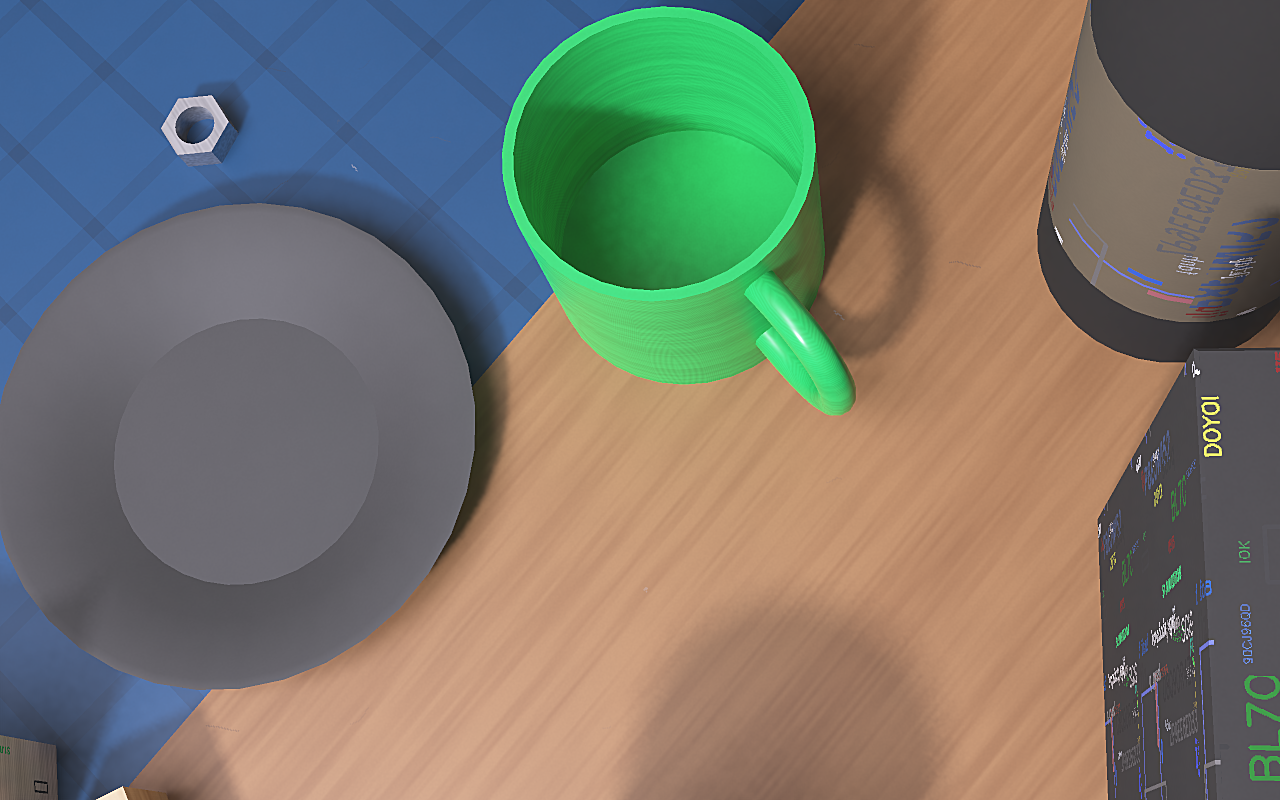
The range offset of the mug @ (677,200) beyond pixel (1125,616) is ten centimetres.
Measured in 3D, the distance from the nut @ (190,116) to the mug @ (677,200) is sixteen centimetres.
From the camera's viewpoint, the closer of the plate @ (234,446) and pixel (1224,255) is pixel (1224,255).
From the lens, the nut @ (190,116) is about sixty centimetres away.
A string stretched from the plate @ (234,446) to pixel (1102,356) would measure twenty-six centimetres.
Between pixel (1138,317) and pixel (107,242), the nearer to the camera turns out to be pixel (1138,317).
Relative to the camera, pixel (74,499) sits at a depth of fifty-six centimetres.
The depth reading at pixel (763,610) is fifty-four centimetres.
